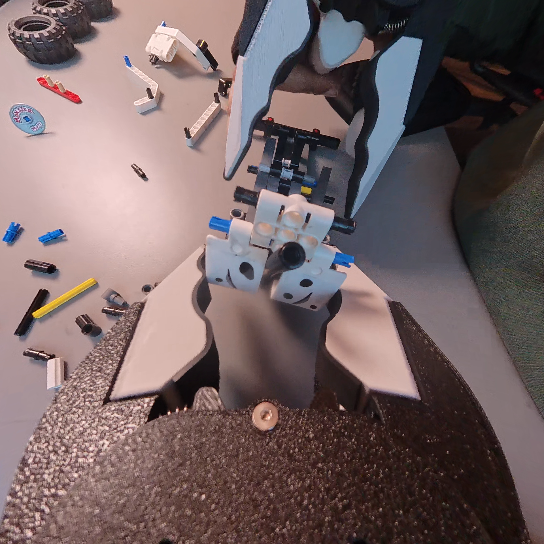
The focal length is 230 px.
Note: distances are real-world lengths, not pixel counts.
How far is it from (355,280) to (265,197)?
0.192ft

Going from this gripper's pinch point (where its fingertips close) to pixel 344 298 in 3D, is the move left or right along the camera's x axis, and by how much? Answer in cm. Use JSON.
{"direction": "right", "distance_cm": 3.0}

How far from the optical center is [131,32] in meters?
0.306

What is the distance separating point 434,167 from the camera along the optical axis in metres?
0.252

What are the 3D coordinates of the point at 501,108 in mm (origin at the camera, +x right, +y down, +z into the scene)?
(1293, -920, 1287)

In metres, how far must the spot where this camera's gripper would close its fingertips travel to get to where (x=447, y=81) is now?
0.347

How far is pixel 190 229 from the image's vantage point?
191 millimetres

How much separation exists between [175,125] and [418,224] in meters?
0.266

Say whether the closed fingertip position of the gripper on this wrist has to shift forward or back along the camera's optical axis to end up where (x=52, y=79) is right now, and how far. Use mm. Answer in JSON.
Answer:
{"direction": "forward", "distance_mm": 100}

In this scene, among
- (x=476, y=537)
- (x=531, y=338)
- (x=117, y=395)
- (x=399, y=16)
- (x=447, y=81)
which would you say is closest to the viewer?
(x=476, y=537)

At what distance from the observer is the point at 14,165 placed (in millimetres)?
200

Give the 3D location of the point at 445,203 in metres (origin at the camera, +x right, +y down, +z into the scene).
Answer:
(0.176, -0.070, 0.232)

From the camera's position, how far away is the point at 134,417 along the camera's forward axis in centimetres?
5.5

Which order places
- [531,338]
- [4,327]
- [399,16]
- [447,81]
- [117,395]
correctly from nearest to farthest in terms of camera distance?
[117,395], [399,16], [4,327], [531,338], [447,81]

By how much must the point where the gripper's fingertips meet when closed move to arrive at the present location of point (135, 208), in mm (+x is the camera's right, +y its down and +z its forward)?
(-117, -40, 42)

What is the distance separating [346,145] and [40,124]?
0.284 metres

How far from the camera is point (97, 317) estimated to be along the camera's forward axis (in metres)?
0.156

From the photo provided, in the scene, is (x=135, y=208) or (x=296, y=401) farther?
(x=135, y=208)

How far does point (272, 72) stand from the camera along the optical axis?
12.8cm

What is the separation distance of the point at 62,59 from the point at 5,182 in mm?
184

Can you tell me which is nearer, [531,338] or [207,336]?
[207,336]

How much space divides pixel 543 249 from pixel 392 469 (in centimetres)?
21.6

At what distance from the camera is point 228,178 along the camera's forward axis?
157 mm

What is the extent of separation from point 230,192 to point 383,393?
196 mm

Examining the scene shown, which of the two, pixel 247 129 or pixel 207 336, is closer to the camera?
pixel 207 336

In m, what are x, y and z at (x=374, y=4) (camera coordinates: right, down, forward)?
(0.054, -0.141, 0.120)

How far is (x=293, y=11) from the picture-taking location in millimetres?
119
